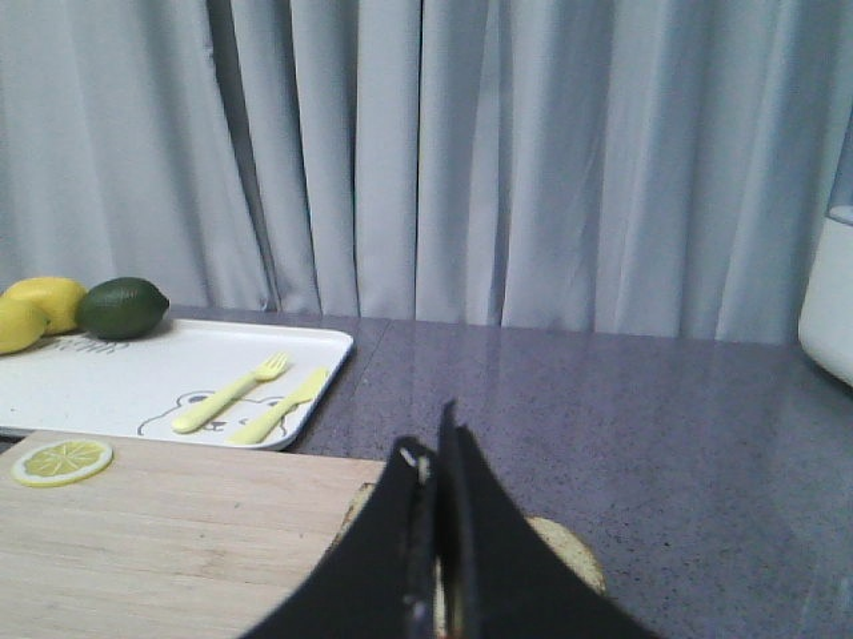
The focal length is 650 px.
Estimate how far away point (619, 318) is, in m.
0.783
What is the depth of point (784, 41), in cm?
65.7
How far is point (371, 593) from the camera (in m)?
0.069
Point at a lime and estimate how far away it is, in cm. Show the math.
Location: (123, 306)
Edges: (96, 334), (148, 281)
Span in pixels = √((148 - 96)² + (334 - 281)²) = 74 px
Actual span ≈ 7.5 cm
Distance from the camera = focal length · actual span / span in pixels = 650 · 7.5 / 74 = 65.9 cm
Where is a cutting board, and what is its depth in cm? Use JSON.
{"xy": [181, 542], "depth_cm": 36.8}
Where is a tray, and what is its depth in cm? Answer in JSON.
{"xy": [72, 382], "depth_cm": 59.2}
